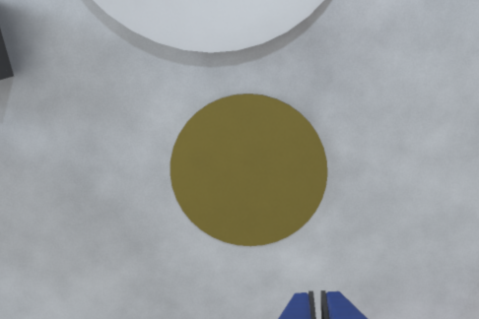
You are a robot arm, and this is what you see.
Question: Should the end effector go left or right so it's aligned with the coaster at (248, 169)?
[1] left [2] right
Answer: [1] left

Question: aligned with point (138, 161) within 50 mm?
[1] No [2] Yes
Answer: [1] No

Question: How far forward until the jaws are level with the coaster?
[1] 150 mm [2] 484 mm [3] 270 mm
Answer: [3] 270 mm

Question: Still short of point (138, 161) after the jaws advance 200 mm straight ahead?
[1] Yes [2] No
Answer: [1] Yes

